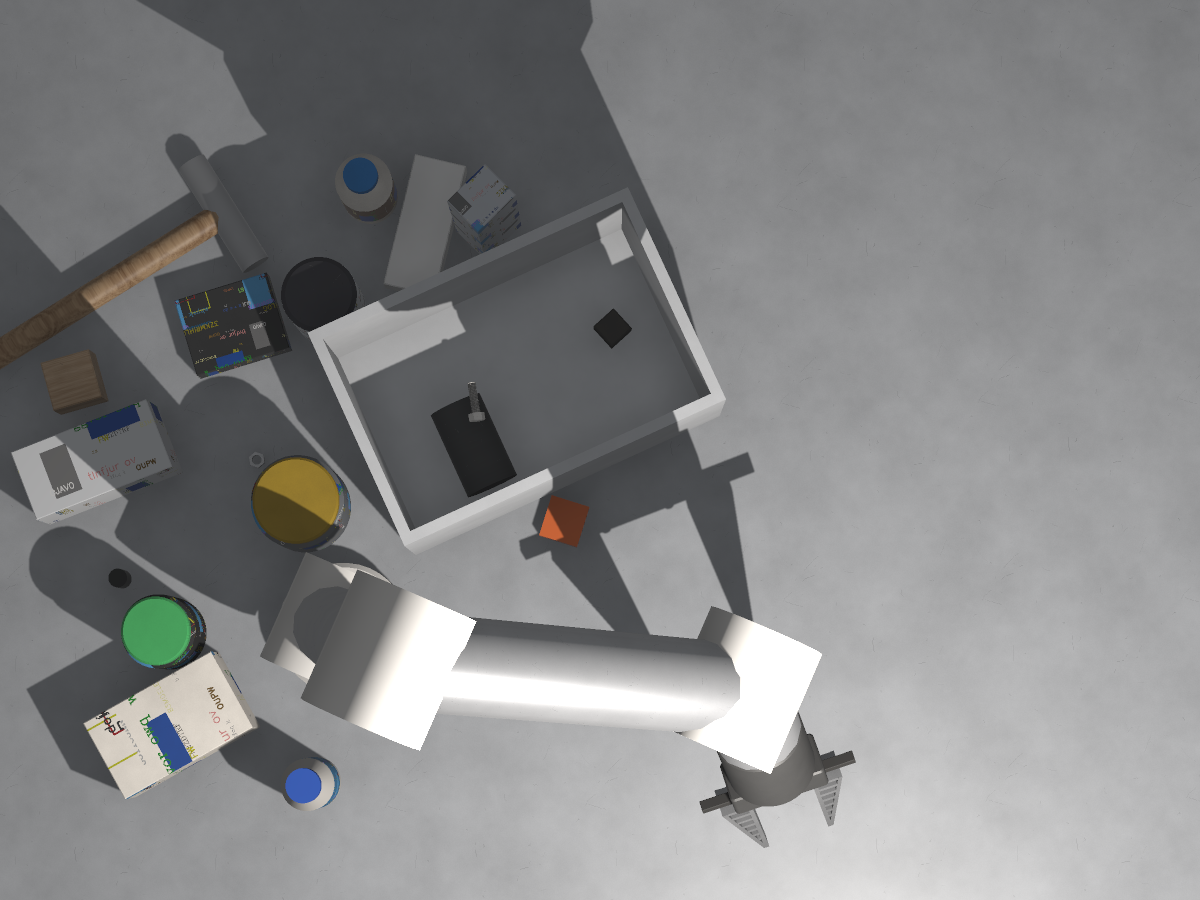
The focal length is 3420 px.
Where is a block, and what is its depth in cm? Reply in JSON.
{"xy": [564, 521], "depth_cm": 304.8}
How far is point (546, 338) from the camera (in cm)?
307.5
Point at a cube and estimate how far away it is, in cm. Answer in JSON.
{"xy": [612, 328], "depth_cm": 305.1}
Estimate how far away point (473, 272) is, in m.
2.929
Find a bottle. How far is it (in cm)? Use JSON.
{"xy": [310, 783], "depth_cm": 292.2}
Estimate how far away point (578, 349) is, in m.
3.075
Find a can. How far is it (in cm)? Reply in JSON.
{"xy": [319, 293], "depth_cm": 295.9}
